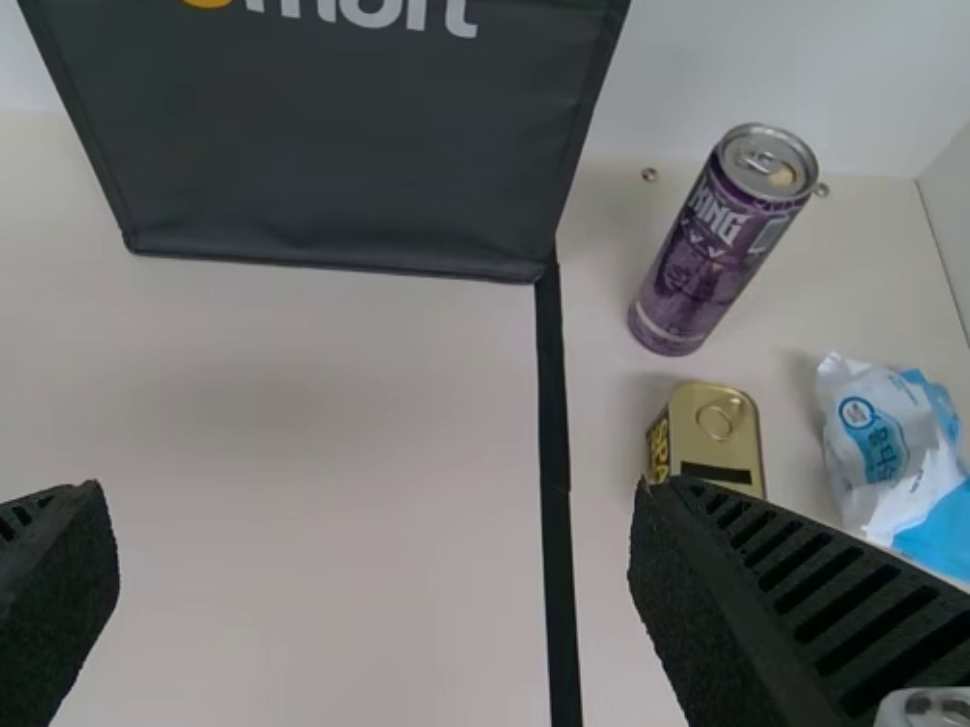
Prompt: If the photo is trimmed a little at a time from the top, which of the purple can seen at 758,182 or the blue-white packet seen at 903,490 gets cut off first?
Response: the purple can

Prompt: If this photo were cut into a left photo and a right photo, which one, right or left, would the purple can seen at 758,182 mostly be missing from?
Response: left

